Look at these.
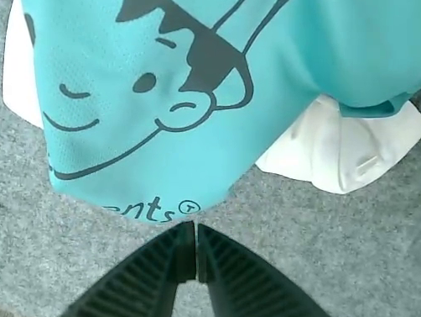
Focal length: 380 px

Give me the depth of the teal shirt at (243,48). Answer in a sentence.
The distance between the lens and the teal shirt at (243,48) is 150 mm.
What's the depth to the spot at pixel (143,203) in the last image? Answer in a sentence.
The depth at the spot at pixel (143,203) in the last image is 200 mm.
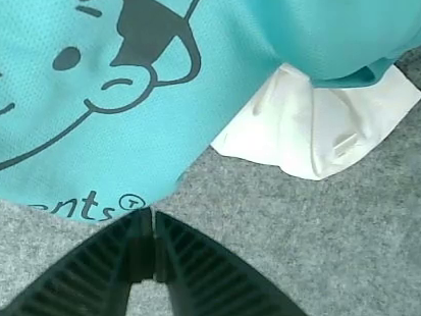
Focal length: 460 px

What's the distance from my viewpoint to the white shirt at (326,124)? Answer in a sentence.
The camera sees the white shirt at (326,124) at a depth of 223 mm.
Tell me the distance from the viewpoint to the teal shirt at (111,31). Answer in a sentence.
The distance from the camera to the teal shirt at (111,31) is 140 mm.
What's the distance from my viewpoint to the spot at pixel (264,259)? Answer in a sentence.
The distance between the lens and the spot at pixel (264,259) is 260 mm.
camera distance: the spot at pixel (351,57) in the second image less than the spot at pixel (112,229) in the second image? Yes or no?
no
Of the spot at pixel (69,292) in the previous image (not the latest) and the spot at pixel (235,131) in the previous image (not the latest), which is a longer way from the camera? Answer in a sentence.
Comparing the spot at pixel (69,292) in the previous image (not the latest) with the spot at pixel (235,131) in the previous image (not the latest), the object at greater depth is the spot at pixel (69,292) in the previous image (not the latest).
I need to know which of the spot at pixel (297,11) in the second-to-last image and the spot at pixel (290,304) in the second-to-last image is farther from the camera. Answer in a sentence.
Of the spot at pixel (297,11) in the second-to-last image and the spot at pixel (290,304) in the second-to-last image, the more remote from the camera is the spot at pixel (297,11) in the second-to-last image.
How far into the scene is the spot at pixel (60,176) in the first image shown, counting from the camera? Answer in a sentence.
The distance between the lens and the spot at pixel (60,176) in the first image shown is 156 mm.
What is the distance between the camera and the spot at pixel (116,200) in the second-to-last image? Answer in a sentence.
The distance between the camera and the spot at pixel (116,200) in the second-to-last image comes out to 187 mm.
